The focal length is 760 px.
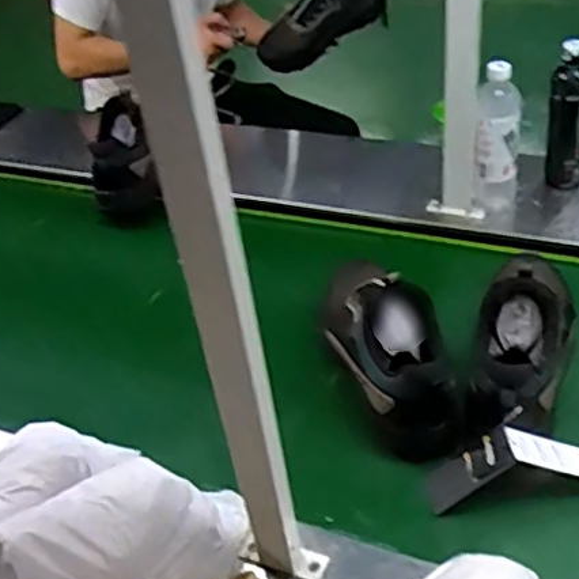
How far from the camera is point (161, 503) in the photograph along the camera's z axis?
705 millimetres

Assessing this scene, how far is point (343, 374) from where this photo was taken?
1005mm

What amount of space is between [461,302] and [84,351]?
555mm

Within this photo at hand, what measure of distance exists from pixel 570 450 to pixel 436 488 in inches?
5.78

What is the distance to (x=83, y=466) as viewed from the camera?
732 mm

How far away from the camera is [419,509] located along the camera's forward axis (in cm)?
82.4

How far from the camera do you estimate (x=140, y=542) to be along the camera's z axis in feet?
2.23

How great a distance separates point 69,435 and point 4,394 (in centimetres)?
46.0

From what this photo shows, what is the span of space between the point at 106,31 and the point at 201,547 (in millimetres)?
1262

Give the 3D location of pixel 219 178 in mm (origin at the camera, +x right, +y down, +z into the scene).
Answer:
(-44, -70, 486)

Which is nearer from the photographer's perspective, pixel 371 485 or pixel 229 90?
pixel 371 485

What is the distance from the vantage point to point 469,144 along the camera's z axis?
43.33 inches

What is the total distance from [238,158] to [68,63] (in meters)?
0.39

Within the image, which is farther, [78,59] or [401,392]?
[78,59]

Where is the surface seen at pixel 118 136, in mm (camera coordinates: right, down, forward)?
(-289, -259, 1311)

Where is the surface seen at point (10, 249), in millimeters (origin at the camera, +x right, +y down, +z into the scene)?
(-515, -74, 1428)

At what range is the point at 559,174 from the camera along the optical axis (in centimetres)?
117.3

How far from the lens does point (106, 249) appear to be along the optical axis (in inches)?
52.68

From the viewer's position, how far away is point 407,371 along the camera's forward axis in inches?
32.04

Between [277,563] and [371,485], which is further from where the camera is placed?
[371,485]

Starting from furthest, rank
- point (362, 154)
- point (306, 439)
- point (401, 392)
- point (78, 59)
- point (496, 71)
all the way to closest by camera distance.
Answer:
point (78, 59), point (362, 154), point (496, 71), point (306, 439), point (401, 392)

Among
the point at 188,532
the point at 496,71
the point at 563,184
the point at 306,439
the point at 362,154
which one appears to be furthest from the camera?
the point at 362,154

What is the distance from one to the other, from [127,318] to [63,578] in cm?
55.1
